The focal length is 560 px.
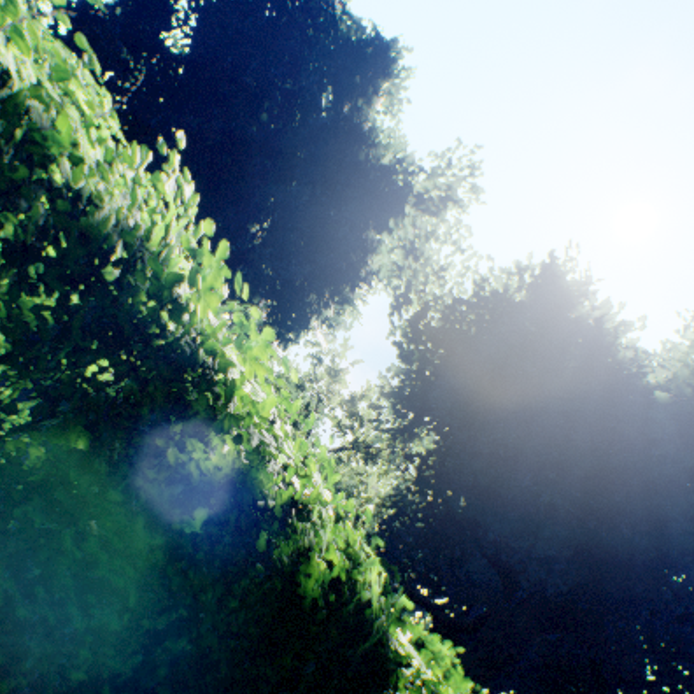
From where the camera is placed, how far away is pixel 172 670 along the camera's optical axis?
2271mm

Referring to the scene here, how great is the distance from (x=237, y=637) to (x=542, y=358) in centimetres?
2037

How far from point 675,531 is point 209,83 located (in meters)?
33.7

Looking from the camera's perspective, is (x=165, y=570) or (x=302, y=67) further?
(x=302, y=67)

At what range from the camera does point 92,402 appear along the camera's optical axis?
6.40 ft

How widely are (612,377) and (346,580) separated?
816 inches

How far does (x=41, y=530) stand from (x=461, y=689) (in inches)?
101

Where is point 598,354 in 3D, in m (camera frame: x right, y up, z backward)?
(8.66, -0.43, -20.90)

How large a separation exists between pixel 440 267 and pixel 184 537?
23.7m

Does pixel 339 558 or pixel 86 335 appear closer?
pixel 86 335

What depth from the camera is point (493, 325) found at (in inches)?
944

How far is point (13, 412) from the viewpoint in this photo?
6.04ft

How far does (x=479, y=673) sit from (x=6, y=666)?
81.0 feet

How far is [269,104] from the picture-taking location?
1348 inches

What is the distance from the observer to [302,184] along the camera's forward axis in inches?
1450

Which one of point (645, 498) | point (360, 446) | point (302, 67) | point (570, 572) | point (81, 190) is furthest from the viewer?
point (360, 446)

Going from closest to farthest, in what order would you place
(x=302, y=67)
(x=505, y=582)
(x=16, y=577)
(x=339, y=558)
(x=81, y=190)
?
(x=16, y=577), (x=81, y=190), (x=339, y=558), (x=505, y=582), (x=302, y=67)

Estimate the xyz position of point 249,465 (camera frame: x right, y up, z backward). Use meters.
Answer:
(-0.44, -0.53, -2.41)

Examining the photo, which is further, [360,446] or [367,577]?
[360,446]

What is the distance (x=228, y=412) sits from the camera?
2090mm

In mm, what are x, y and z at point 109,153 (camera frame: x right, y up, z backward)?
(-715, 569, -1686)

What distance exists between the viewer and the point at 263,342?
225 cm

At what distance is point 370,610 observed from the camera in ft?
9.44
